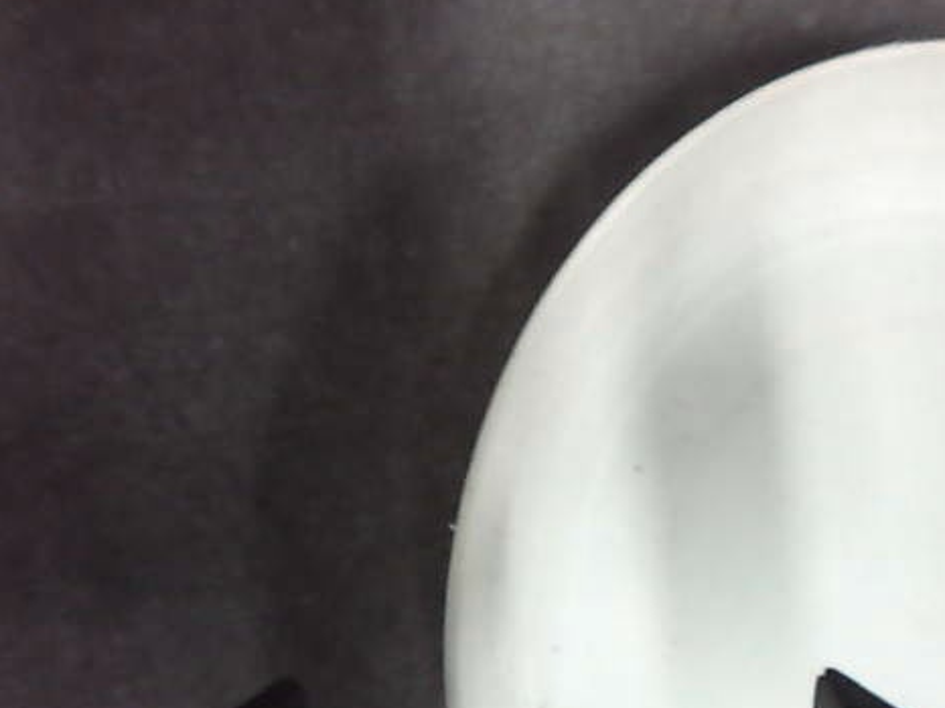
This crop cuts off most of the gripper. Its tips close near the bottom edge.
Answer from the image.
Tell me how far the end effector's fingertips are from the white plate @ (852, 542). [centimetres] About 8.2 centimetres.
